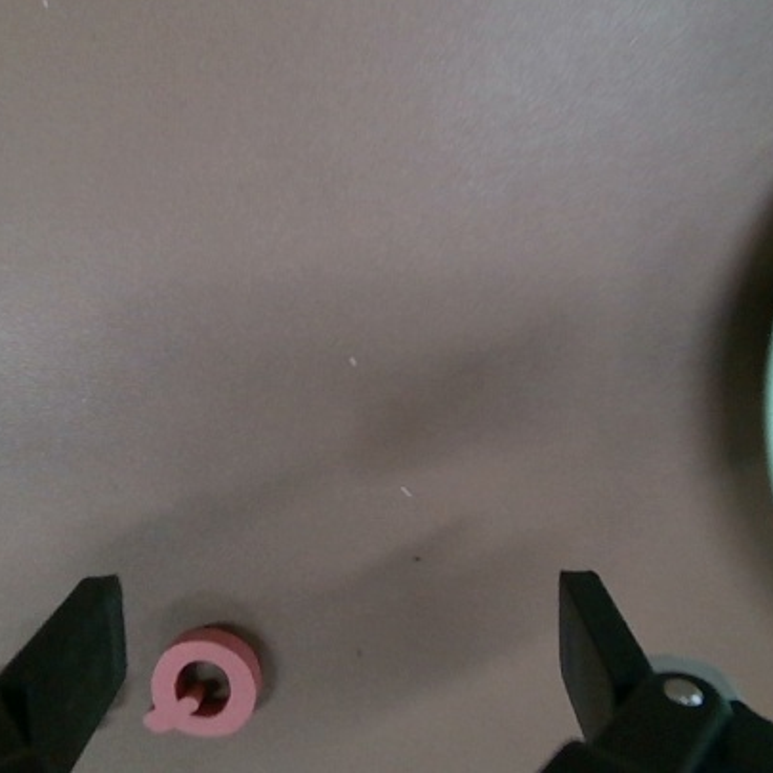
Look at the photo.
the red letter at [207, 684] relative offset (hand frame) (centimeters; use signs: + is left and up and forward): [4.6, -6.4, 6.2]
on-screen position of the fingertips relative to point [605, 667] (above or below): above
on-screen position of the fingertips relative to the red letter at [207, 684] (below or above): above
